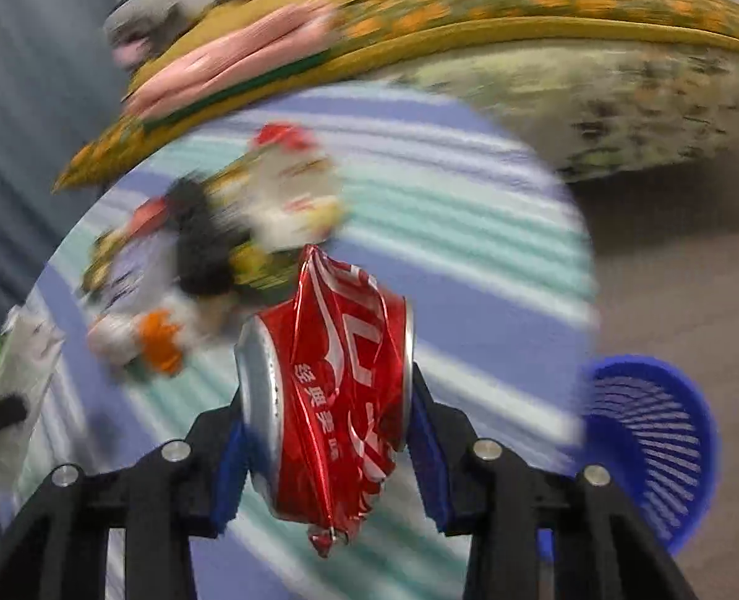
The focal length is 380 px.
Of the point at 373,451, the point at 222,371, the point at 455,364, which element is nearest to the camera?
the point at 373,451

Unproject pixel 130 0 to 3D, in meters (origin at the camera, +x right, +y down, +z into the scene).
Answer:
(-1.333, -1.755, 1.355)

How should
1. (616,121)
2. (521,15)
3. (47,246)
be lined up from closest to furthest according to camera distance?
(521,15) < (616,121) < (47,246)

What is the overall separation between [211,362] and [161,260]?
0.360 ft

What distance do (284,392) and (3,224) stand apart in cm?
157.2

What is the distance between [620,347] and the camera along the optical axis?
61.0cm

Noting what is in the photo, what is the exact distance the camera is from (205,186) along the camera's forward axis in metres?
0.267

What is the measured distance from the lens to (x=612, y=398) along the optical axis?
17.30 inches

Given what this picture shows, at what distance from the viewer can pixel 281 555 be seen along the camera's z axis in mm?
166

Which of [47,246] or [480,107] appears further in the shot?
[47,246]

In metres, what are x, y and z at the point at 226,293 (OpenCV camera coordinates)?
(-0.099, -0.004, 0.252)

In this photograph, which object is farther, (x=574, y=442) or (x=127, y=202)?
(x=127, y=202)

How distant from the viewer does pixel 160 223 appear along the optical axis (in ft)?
1.035

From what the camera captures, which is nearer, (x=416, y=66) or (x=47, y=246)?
(x=416, y=66)

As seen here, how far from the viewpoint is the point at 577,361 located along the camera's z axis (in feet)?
0.611

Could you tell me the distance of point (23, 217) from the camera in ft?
3.268

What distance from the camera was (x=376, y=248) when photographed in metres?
0.268

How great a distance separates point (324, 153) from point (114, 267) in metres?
0.234

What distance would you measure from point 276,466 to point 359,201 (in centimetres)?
24.8

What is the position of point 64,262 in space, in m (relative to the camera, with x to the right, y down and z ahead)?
(-0.429, -0.051, 0.409)

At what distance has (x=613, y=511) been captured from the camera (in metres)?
0.058

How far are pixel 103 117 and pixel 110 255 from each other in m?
1.629

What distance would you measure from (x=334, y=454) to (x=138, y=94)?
629 millimetres
